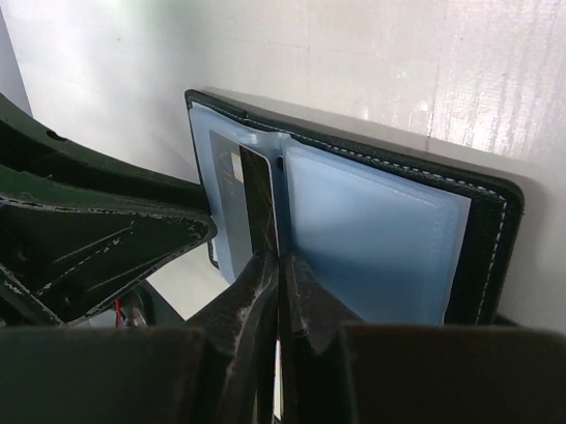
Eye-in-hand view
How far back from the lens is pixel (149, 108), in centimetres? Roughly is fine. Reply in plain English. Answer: Approximately 25 cm.
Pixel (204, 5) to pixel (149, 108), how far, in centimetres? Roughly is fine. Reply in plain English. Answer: Looks like 9 cm.
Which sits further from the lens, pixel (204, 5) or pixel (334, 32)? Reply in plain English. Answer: That would be pixel (204, 5).
